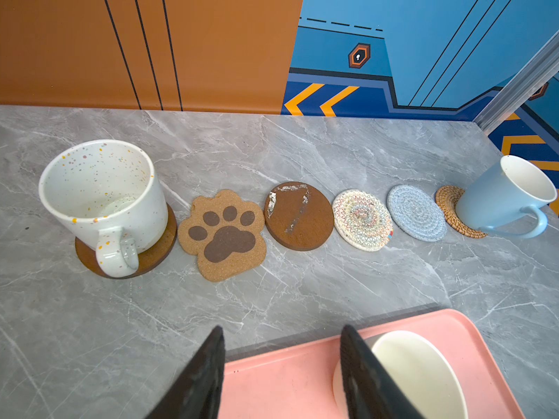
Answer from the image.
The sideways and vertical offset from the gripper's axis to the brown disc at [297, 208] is 2.5 cm right and 7.7 cm down.
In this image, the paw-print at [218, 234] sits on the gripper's left.
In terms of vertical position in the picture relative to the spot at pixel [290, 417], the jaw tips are further up.
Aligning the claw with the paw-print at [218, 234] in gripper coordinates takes 8.4 cm left and 8.7 cm down.
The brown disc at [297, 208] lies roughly 26.9 cm from the fingertips.
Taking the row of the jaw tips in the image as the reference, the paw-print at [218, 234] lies above it.
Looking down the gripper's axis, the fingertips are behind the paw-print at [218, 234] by 20.6 cm.
